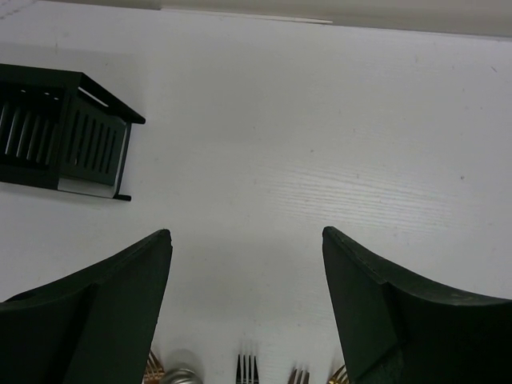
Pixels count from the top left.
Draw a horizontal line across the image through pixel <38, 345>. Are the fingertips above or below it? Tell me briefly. The fingertips appear above pixel <38, 345> in the image.
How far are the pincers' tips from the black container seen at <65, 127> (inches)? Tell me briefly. 8.5 in away.
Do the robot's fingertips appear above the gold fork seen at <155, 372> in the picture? Yes.
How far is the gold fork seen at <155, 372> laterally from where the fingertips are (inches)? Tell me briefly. 4.5 in left or so.
